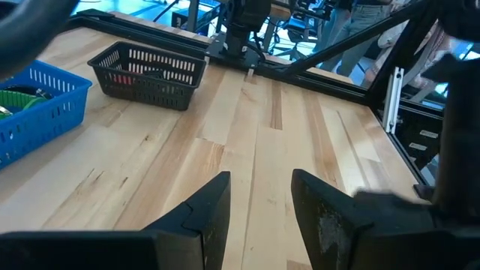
<question>What horizontal direction, left or right, takes the black basket at (x=151, y=86) to the blue basket at (x=40, y=123) in this picture? Format: JSON</question>
<answer>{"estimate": "left"}</answer>
<question>With the gripper camera view in mind, would the black basket at (x=151, y=86) be narrower than 9.6 inches? Format: JSON</question>
<answer>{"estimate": true}</answer>
